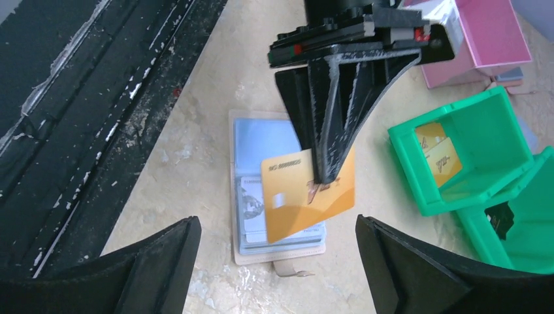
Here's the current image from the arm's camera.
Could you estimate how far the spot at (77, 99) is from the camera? 247 millimeters
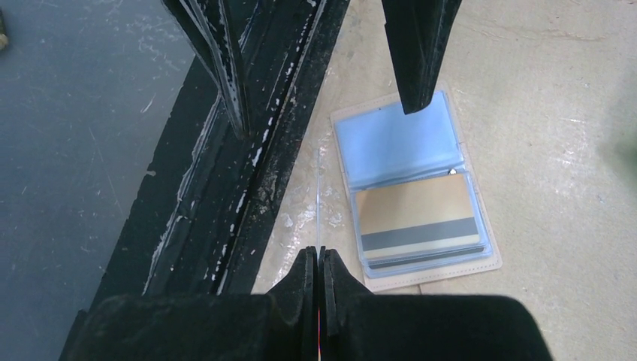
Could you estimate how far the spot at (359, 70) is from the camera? 305 millimeters
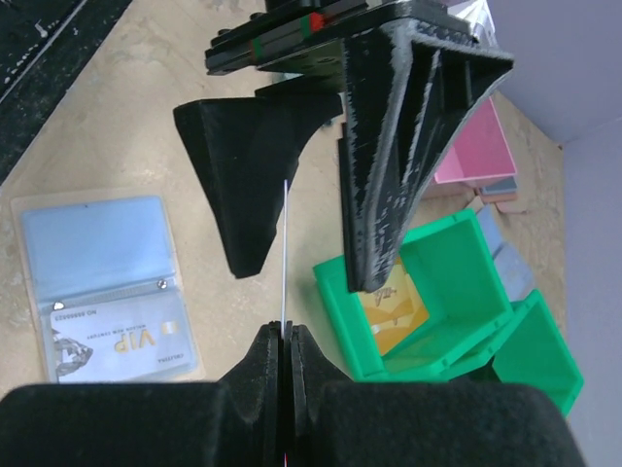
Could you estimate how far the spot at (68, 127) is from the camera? 315 millimeters
